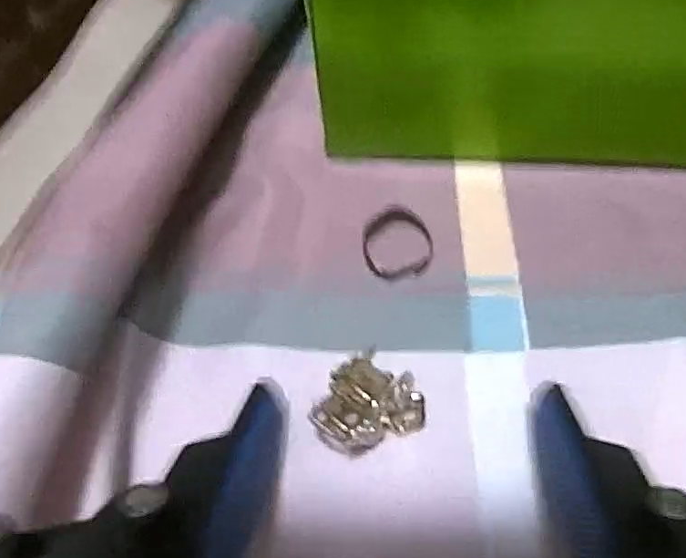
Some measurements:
The z-distance from the camera to the spot at (430, 191) is seventeen centimetres.
The spot at (377, 543) lies at roughly eleven centimetres from the camera.
The depth of the spot at (478, 509) is eleven centimetres.
From where the picture was taken, the spot at (191, 202) is about seventeen centimetres away.
